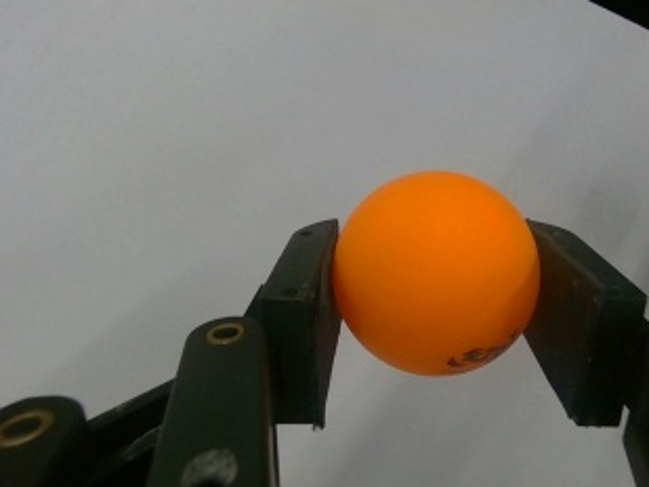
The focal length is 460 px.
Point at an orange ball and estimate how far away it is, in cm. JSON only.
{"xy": [435, 261], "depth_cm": 7.9}
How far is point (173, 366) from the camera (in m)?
0.166
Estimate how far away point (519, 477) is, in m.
0.167
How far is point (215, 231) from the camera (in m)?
0.196
